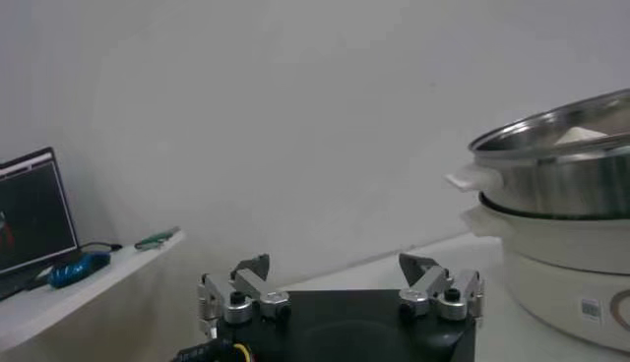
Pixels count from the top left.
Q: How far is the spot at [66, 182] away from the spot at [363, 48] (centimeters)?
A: around 78.5 centimeters
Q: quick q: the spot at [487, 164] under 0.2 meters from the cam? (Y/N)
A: N
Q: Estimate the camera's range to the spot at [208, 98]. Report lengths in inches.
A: around 28.2 inches
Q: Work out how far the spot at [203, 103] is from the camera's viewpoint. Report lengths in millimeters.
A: around 720 millimeters
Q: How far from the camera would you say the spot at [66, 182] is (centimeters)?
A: around 79.9 centimeters
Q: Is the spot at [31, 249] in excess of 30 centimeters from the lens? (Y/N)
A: Y
